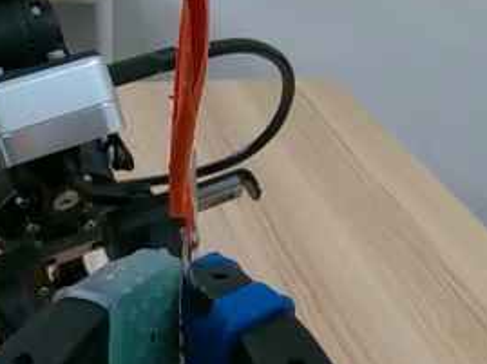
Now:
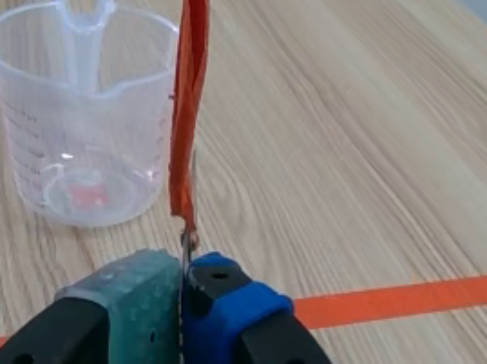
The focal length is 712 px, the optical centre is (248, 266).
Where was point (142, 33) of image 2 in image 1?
hidden
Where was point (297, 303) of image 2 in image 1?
out of view
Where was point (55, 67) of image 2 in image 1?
hidden
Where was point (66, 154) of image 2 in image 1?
out of view
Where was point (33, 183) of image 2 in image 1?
out of view
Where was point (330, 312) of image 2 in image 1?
out of view
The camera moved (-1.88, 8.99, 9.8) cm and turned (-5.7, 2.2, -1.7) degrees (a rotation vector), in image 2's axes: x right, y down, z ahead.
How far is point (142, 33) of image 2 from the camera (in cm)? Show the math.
Match in image 1: hidden, so can't triangulate
Depth ≈ 35.1 cm
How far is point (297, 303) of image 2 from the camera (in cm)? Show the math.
Match in image 1: out of view, so can't triangulate
Depth ≈ 34.3 cm
